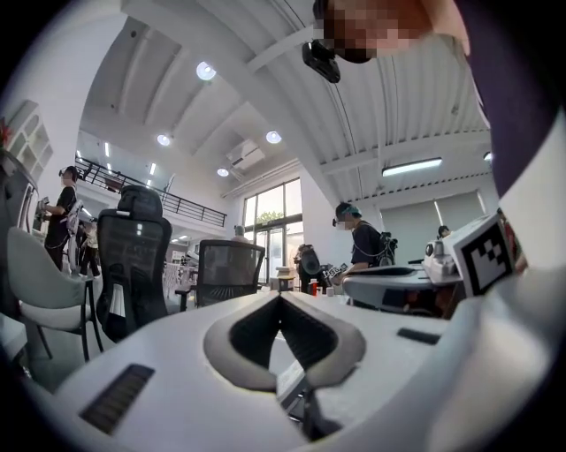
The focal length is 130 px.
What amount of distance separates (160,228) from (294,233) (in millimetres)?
4373

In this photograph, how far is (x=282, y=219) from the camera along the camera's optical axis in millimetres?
5063

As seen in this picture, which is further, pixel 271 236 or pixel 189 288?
pixel 271 236

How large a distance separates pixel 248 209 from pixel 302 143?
4.799 meters

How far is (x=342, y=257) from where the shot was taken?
134.85 inches

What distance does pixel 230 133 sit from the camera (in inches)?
155.71

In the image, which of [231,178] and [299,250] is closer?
[299,250]

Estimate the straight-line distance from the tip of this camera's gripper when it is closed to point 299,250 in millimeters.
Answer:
2441

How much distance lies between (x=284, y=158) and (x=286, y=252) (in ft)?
11.573

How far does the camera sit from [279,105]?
116.0cm

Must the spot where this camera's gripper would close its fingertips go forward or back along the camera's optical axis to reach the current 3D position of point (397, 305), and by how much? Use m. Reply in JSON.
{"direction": "back", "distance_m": 0.022}

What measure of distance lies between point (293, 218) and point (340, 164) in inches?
116.05

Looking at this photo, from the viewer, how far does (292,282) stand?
11.664 ft

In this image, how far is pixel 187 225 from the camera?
4509 mm

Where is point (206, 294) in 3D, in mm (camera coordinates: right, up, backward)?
(-534, -474, -811)

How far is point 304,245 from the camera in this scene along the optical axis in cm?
260.9

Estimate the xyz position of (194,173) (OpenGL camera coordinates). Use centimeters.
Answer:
(-362.6, 222.8, -470.0)

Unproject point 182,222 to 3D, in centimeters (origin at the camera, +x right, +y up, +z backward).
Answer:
(-374.3, 20.3, -434.3)

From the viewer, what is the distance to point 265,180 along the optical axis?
209.98 inches

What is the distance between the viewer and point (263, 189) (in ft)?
18.801

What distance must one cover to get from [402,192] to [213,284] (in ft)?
14.988

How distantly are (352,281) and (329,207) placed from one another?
4049mm

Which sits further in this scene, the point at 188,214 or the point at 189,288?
the point at 188,214

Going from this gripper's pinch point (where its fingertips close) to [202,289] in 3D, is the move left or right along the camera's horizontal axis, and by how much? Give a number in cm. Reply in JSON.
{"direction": "left", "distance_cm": 56.2}

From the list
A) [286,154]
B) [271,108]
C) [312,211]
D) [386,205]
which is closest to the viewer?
[271,108]

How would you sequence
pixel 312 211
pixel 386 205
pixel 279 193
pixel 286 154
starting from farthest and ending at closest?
pixel 279 193 > pixel 286 154 > pixel 312 211 > pixel 386 205

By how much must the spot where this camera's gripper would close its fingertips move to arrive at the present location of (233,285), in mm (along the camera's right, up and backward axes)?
(-366, -379, -802)
